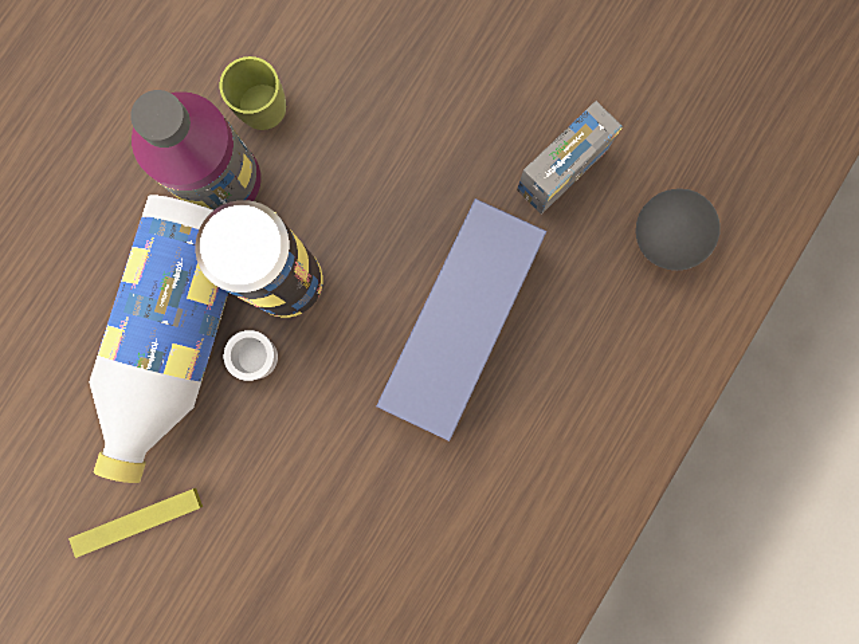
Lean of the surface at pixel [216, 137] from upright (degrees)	33 deg
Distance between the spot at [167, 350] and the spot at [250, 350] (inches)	2.7 inches
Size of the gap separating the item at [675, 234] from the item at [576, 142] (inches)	1.9 inches
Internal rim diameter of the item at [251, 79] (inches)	1.5 inches
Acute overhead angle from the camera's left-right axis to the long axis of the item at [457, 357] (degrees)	65 deg
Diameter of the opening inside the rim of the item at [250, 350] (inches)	1.0 inches
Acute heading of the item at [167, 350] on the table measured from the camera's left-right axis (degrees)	75 deg
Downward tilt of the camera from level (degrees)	84 deg
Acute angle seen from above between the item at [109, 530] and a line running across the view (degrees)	22 deg
